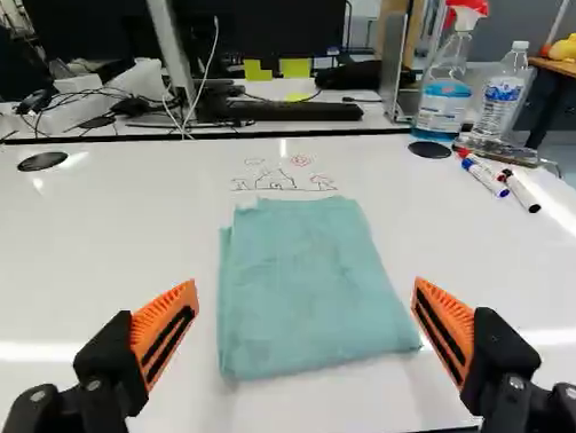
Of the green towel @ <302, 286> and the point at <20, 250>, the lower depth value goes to the green towel @ <302, 286>.
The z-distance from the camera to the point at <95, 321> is 277 mm.
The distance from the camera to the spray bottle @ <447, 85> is 570 mm.
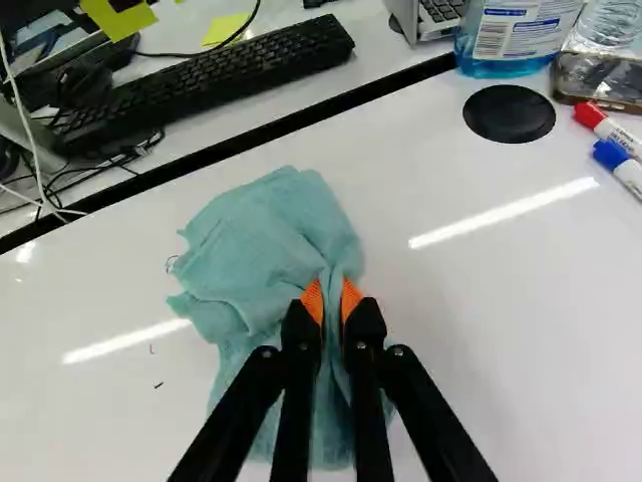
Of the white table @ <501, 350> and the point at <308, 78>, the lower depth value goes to the white table @ <501, 350>.
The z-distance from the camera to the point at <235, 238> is 225 mm.
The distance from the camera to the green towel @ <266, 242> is 216 mm.
